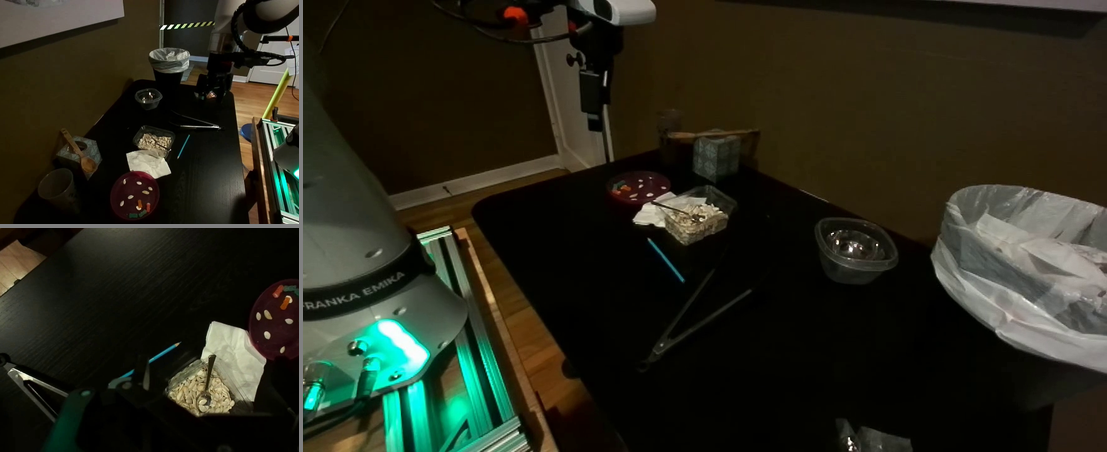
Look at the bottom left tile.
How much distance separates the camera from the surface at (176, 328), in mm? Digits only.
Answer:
476
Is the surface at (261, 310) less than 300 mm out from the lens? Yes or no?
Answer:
no
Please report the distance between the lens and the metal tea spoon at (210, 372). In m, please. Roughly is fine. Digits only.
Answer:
0.44
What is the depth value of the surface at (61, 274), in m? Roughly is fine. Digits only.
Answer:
0.42
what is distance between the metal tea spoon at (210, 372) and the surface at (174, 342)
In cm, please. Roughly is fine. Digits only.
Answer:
10
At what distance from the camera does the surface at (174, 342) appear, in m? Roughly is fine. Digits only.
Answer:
0.48
